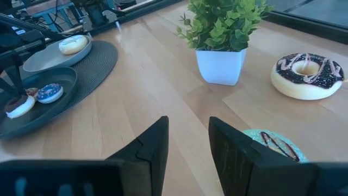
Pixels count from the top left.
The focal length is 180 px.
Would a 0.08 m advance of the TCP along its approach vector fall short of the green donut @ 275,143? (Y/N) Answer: N
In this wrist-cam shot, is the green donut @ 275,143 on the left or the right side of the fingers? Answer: Right
